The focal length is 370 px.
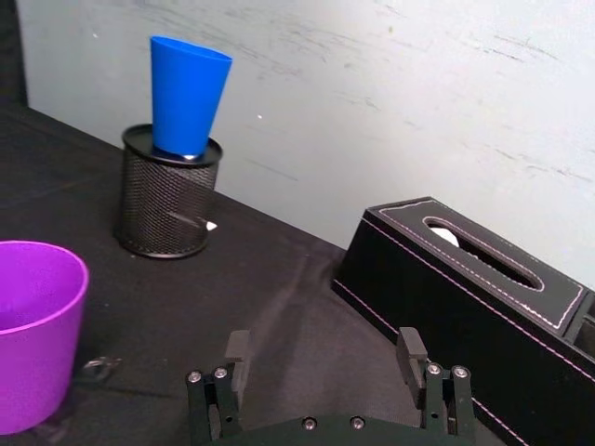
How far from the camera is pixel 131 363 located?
23.6 centimetres

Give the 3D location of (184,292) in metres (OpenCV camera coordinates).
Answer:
(-0.094, 0.058, 0.306)

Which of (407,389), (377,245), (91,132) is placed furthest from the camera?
(91,132)

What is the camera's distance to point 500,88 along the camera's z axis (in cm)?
55.0

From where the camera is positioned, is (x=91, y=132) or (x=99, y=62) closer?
(x=99, y=62)

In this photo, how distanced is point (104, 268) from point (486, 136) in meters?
0.568

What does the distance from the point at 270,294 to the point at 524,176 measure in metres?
0.481

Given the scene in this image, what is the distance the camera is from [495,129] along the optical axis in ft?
1.875

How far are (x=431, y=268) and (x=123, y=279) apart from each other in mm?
249

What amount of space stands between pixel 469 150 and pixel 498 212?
11.7 cm

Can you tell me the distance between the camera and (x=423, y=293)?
0.298 meters

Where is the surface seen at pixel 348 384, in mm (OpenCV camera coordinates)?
(39, 121, 274)

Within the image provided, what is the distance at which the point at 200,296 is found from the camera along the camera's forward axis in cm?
30.6

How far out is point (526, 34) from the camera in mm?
514

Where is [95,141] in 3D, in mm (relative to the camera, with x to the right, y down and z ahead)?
(-277, -113, 500)

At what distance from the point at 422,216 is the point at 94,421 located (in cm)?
30.6

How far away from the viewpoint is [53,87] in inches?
34.21

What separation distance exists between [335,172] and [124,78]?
0.506 metres

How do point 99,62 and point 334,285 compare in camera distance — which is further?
point 99,62

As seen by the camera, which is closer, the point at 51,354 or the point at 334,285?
the point at 51,354

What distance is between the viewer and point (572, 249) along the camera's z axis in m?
0.598

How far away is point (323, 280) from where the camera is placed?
380mm

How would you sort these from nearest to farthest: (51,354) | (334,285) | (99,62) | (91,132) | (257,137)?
(51,354) < (334,285) < (257,137) < (99,62) < (91,132)
